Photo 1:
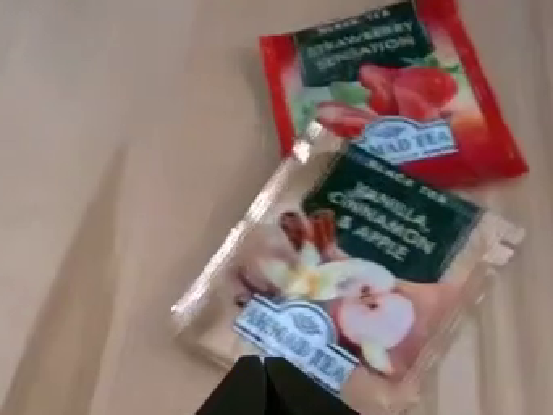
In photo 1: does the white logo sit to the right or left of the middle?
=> right
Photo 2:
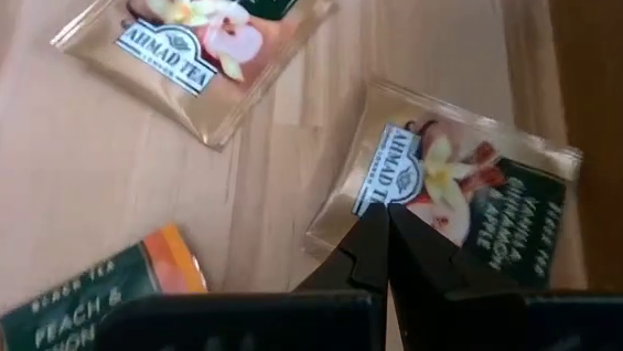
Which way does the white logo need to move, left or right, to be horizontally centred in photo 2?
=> right
